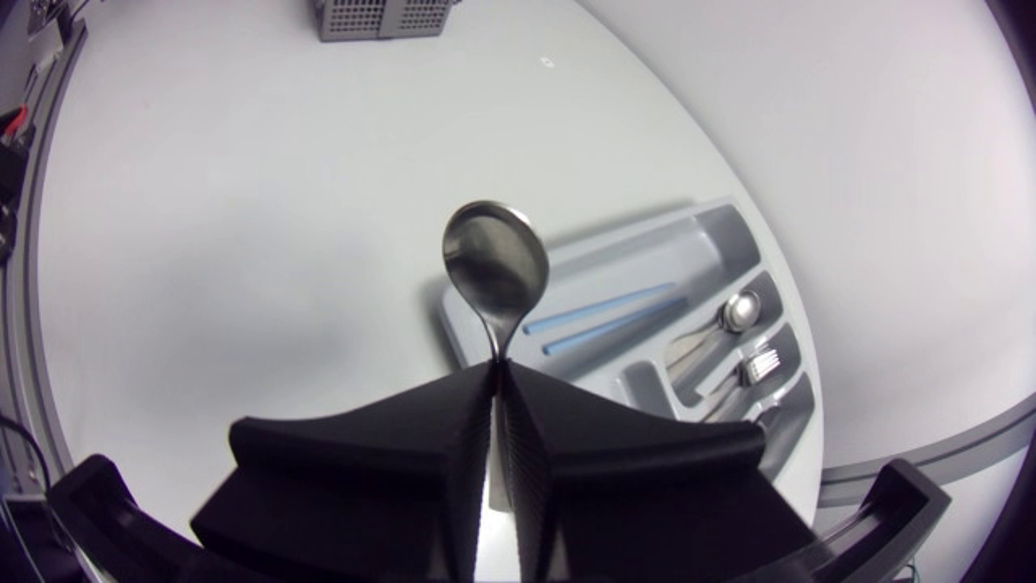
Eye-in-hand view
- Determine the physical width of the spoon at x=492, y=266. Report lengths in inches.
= 1.1
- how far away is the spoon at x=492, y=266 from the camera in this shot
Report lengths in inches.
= 3.9
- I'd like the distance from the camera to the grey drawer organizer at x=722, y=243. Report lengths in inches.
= 15.0
